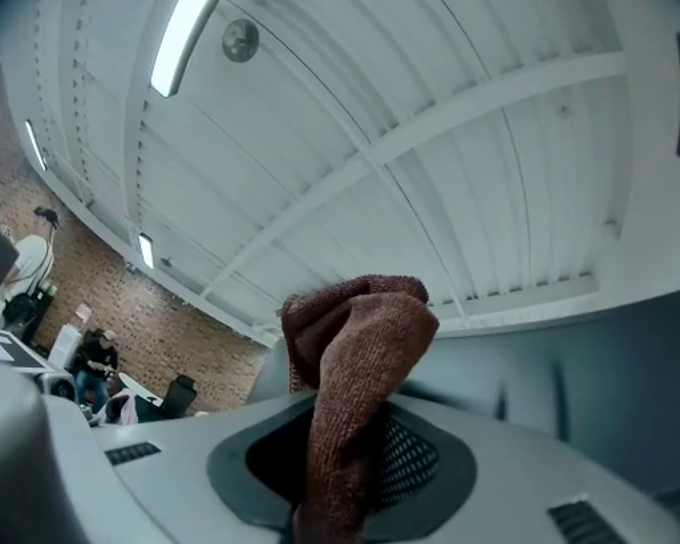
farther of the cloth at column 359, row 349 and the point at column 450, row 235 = the point at column 450, row 235
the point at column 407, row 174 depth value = 3.9 ft
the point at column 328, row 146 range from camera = 3.9 ft
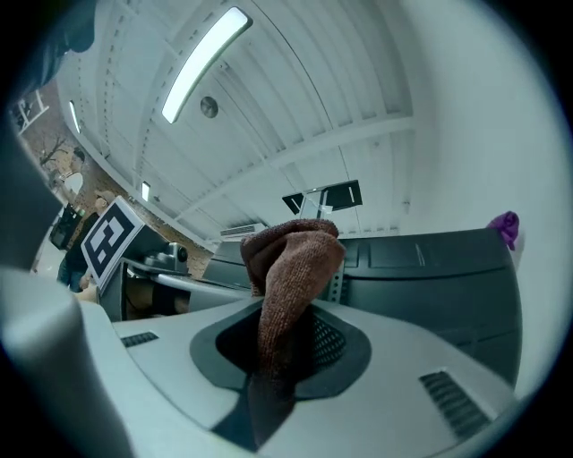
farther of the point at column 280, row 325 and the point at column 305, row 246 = the point at column 305, row 246
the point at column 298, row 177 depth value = 5.5 ft
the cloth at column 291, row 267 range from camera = 0.3 ft
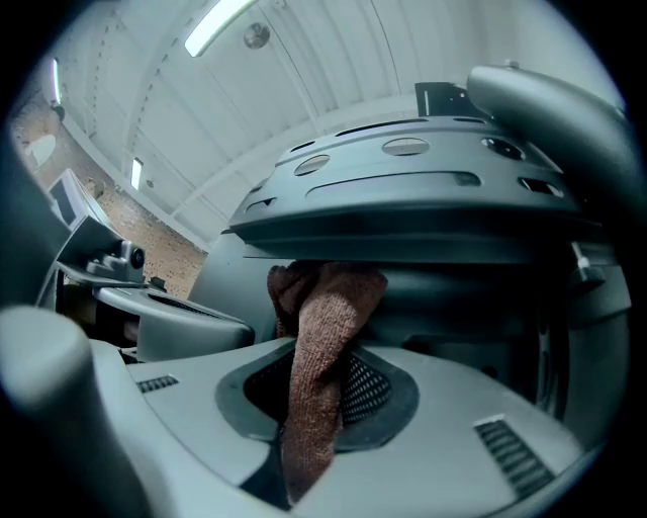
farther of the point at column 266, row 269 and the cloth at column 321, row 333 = the point at column 266, row 269
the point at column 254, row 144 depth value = 4.7 ft
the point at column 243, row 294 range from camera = 0.6 ft
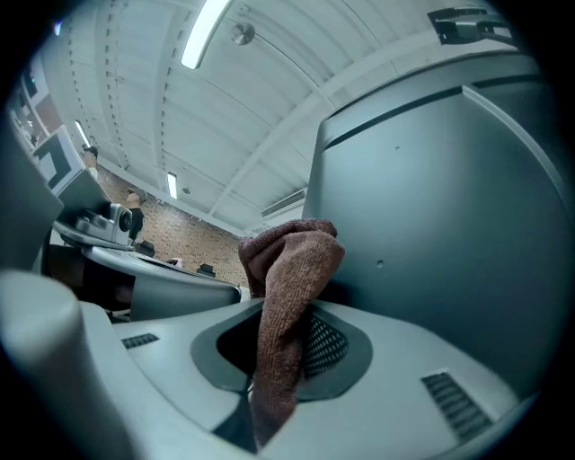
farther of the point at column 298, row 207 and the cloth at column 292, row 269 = the point at column 298, row 207
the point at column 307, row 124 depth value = 4.4 ft
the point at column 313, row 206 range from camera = 0.6 ft
